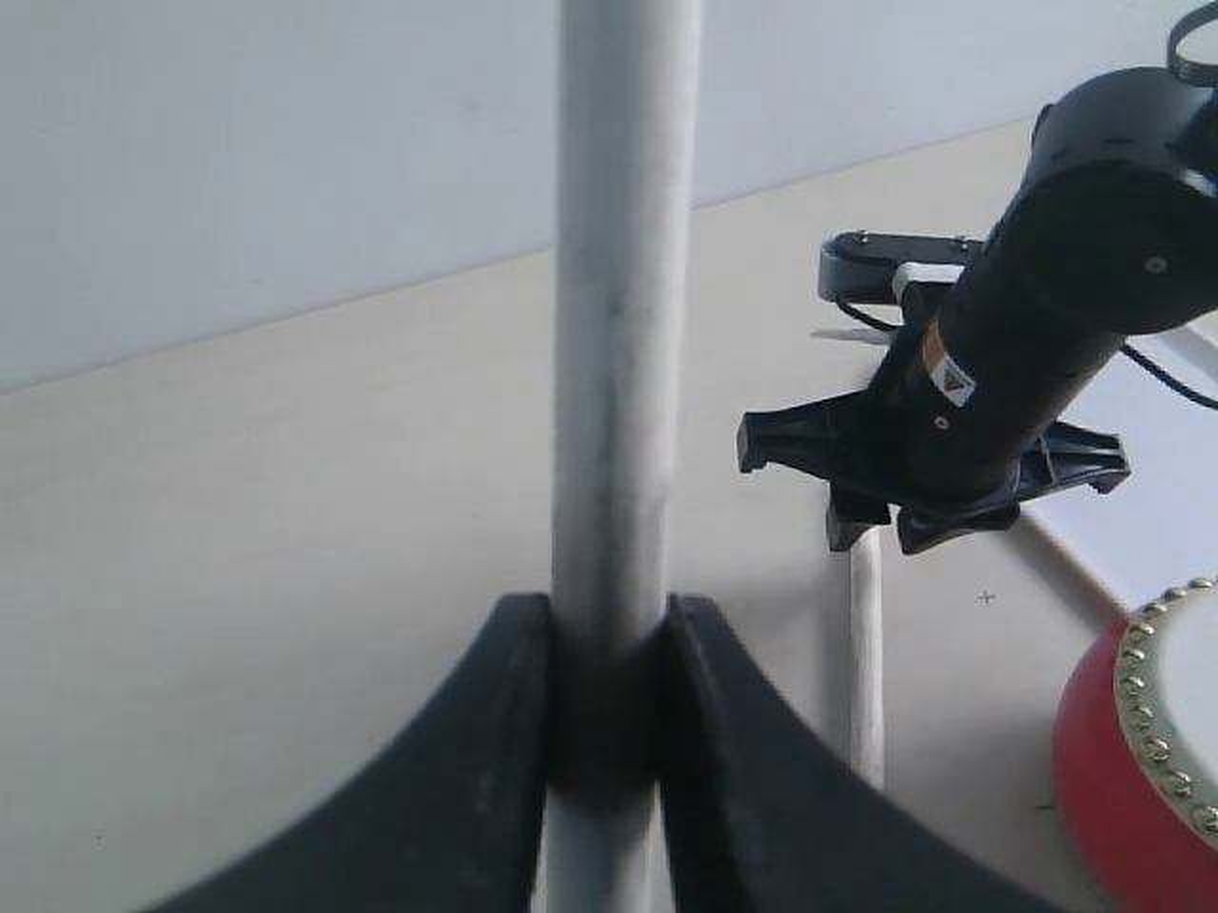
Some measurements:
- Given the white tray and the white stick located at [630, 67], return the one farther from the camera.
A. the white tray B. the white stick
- A
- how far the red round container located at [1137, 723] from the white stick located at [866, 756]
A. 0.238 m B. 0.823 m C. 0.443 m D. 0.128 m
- D
